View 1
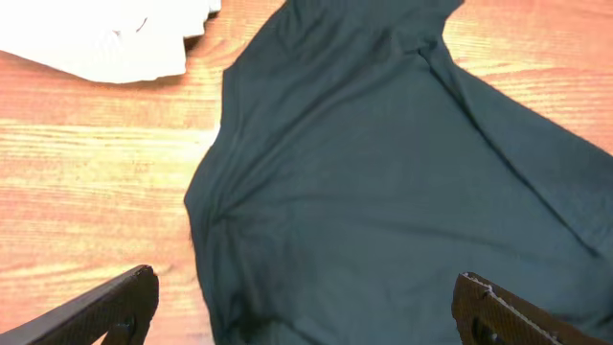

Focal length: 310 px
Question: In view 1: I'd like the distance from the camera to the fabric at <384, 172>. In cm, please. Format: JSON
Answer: {"value_cm": 41}

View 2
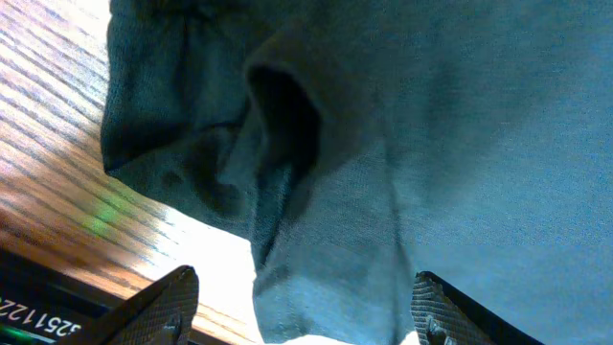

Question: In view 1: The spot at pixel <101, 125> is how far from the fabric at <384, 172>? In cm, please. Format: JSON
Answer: {"value_cm": 36}

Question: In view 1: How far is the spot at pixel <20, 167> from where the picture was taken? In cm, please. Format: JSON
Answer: {"value_cm": 36}

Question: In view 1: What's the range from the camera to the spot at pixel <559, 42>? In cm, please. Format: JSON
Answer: {"value_cm": 46}

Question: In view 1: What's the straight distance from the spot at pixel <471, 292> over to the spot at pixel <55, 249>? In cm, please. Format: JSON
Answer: {"value_cm": 43}

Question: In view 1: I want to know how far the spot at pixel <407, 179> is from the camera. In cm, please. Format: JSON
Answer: {"value_cm": 41}

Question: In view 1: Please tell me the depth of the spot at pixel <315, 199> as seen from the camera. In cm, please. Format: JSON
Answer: {"value_cm": 39}

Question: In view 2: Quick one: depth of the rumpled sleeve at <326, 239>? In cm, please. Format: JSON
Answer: {"value_cm": 13}

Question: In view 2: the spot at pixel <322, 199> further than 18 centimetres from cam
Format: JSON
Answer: {"value": false}

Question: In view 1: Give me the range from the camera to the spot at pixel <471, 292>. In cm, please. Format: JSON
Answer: {"value_cm": 9}

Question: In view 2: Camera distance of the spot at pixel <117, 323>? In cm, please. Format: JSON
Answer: {"value_cm": 6}

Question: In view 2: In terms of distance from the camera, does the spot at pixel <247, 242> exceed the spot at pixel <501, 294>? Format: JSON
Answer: {"value": false}

